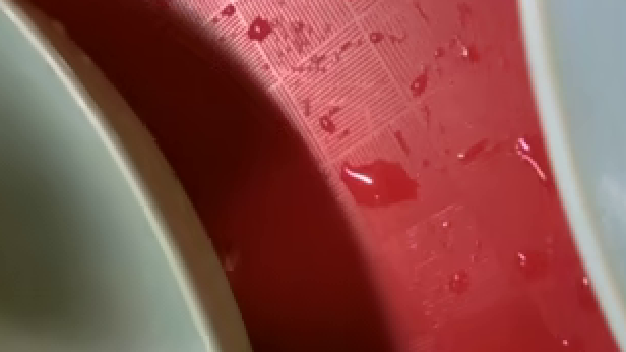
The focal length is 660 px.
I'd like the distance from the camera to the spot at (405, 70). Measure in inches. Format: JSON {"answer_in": 3.3}
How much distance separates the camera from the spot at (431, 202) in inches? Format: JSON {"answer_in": 3.3}
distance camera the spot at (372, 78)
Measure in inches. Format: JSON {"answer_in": 3.3}
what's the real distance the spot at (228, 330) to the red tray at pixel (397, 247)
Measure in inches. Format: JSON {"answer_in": 1.0}
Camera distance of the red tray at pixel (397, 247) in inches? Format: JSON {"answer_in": 3.4}
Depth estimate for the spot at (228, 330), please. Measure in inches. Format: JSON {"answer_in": 3.5}
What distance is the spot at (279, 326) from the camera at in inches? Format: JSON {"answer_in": 3.7}
